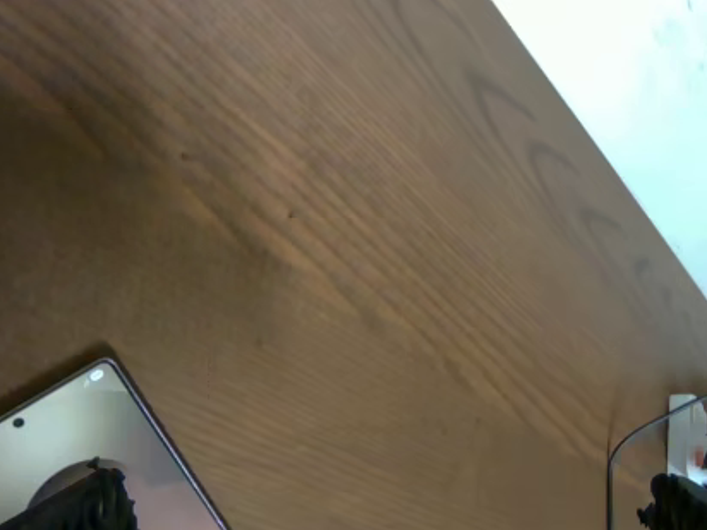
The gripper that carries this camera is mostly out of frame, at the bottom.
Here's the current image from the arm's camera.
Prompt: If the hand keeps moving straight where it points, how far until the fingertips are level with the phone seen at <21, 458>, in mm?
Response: roughly 86 millimetres

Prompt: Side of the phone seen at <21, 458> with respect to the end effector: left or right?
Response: left

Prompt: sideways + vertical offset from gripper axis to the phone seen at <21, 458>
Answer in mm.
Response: 141 millimetres left; 67 millimetres down

